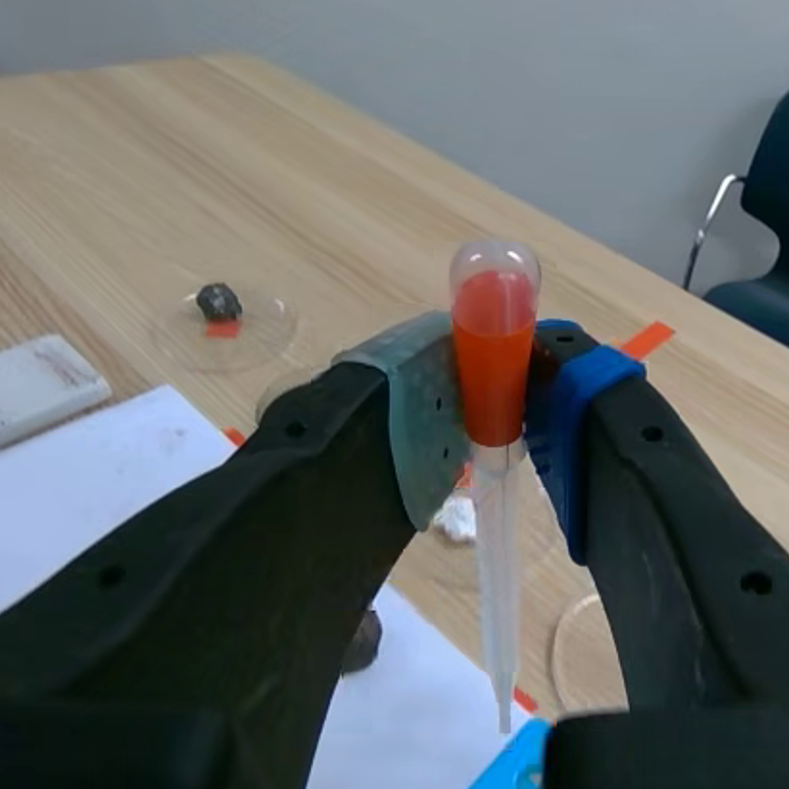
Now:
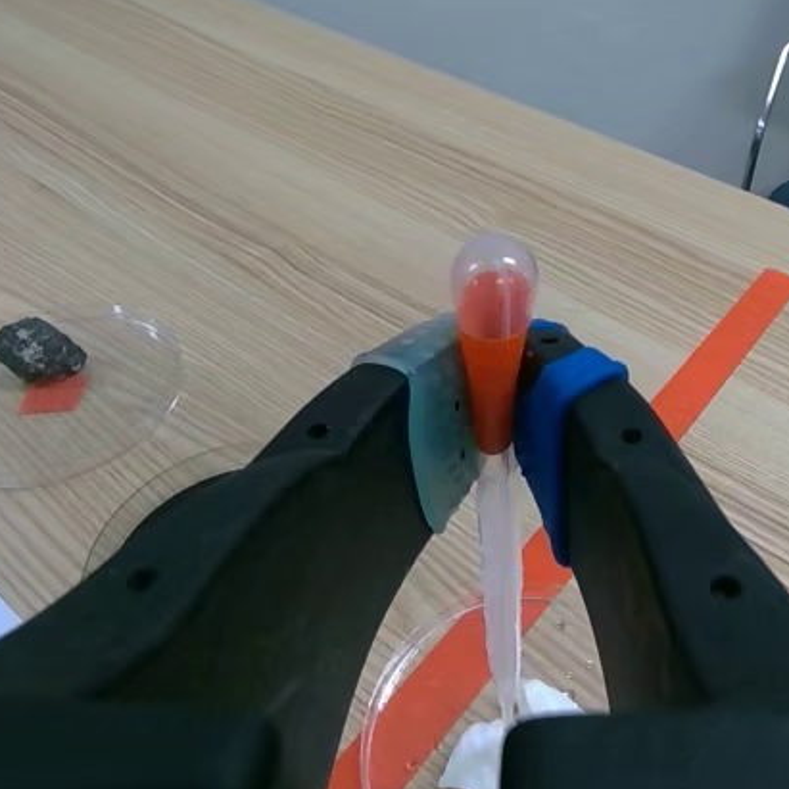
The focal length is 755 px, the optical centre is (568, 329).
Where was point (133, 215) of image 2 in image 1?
[262, 235]
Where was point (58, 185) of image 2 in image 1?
[213, 210]
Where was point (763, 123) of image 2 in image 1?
[702, 234]
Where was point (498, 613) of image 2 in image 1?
moved
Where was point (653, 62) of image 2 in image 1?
[626, 176]
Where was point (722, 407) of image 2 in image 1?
hidden
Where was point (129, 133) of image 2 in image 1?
[256, 182]
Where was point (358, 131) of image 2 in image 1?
[406, 202]
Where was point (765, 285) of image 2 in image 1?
[653, 331]
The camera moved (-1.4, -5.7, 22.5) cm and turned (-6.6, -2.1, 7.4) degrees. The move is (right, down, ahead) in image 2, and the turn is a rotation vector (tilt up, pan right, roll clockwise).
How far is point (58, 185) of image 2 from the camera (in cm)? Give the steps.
In image 1: (213, 210)
Lens distortion: too large to triangulate
Estimated depth: about 40.4 cm
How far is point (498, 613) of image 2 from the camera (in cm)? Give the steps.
In image 1: it moved, so can't triangulate
Estimated depth: about 14.2 cm
